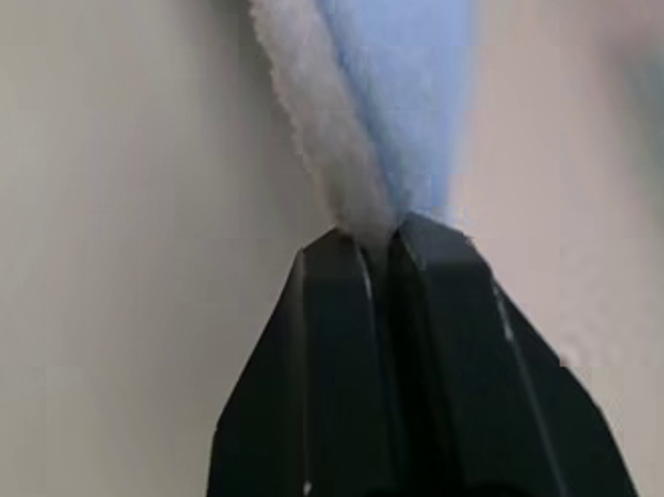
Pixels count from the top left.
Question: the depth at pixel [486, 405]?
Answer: 6.5 cm

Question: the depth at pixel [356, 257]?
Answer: 8.0 cm

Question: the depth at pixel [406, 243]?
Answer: 8.0 cm

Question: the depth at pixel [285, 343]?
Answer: 7.2 cm

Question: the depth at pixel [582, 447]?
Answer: 6.6 cm

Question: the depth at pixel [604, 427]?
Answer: 6.8 cm

